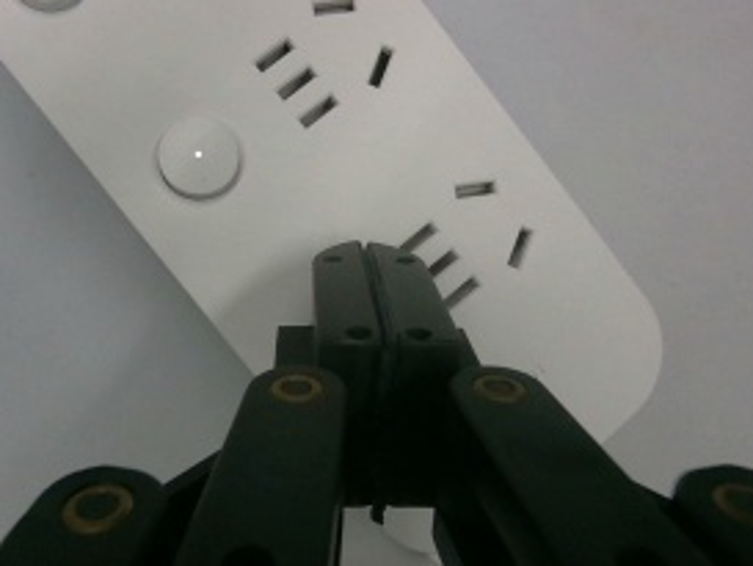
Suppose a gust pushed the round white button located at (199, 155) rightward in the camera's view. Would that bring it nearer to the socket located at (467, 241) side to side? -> yes
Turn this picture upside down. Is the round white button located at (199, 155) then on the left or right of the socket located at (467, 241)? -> right
